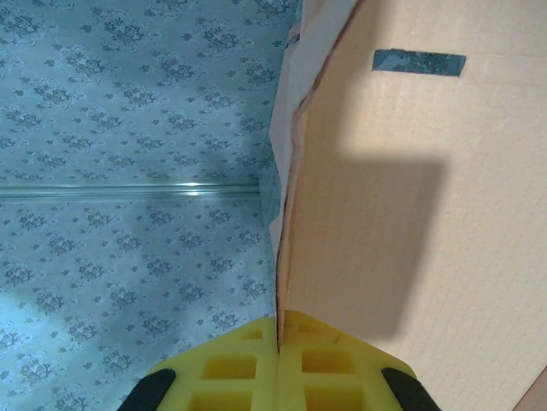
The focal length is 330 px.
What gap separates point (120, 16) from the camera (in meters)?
0.432

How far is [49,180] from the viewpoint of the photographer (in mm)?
708

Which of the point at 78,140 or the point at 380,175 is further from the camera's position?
the point at 78,140

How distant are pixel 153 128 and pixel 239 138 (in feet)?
0.535

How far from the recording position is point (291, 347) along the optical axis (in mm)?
72

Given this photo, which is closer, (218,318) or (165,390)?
(165,390)

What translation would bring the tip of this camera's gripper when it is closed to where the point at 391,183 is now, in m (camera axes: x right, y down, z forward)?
(0.039, -0.043, 0.022)

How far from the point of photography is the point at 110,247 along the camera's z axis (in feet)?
2.275

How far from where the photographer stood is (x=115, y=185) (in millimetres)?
745

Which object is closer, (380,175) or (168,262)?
(380,175)

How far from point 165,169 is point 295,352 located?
2.321ft

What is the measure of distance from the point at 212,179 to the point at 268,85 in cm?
29.7

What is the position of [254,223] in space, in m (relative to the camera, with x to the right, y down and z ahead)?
(-0.047, 0.042, 0.775)

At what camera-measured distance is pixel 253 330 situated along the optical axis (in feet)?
0.268

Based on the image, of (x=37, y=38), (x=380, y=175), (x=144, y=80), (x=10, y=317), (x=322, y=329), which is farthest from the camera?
(x=10, y=317)

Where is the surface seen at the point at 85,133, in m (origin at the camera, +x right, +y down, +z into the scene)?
(-0.347, -0.133, 0.606)

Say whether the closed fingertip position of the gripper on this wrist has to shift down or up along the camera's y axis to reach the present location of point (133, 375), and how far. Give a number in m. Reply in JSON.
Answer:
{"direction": "down", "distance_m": 0.265}

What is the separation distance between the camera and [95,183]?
73.6cm

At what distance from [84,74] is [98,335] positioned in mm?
452

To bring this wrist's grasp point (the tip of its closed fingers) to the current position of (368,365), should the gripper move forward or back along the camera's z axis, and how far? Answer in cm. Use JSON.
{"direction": "back", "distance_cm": 2.9}

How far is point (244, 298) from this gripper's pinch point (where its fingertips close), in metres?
0.617

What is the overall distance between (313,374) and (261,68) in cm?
52.7

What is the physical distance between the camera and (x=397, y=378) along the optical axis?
60 mm

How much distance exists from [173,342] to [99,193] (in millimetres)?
367

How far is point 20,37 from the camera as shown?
441 mm

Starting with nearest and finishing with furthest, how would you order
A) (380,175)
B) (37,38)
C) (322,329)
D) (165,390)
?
(165,390)
(322,329)
(380,175)
(37,38)

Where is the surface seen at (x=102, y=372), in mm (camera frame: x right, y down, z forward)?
(-304, 293, 581)
